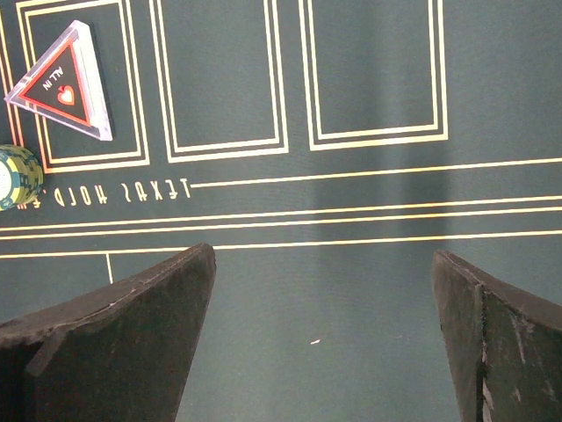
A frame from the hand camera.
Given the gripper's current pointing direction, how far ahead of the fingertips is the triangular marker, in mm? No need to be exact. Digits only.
121
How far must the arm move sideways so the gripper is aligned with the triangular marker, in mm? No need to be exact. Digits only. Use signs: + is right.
-168
